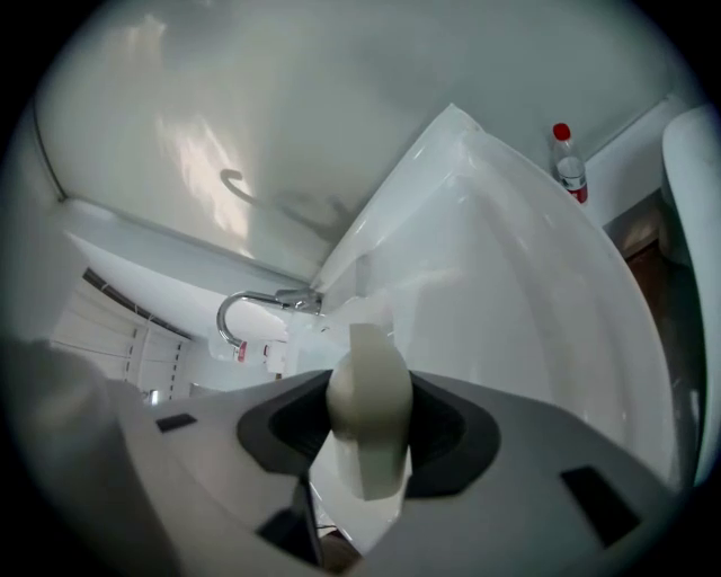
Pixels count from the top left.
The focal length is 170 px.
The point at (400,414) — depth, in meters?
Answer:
Roughly 0.076 m.
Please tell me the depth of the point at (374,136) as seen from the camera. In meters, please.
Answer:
The point at (374,136) sits about 0.262 m away.
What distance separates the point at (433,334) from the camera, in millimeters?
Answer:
I'd estimate 170 mm.
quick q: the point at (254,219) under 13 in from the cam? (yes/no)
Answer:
no
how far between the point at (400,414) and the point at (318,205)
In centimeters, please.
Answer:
About 45.3 cm, straight-line.
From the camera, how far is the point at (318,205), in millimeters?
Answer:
Roughly 406 mm.
